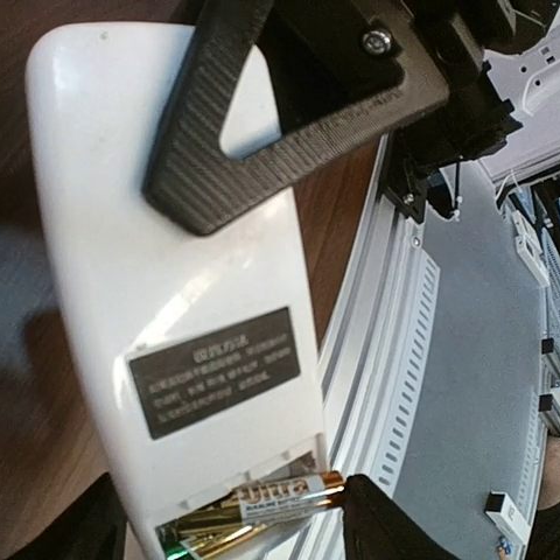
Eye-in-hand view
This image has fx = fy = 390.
| the black rectangular label vertical displacement from end effector boresight, wrist camera | up: 40 mm |
| depth reading for the black rectangular label | 75 mm |
| left/right shift for the black rectangular label | left: 8 mm |
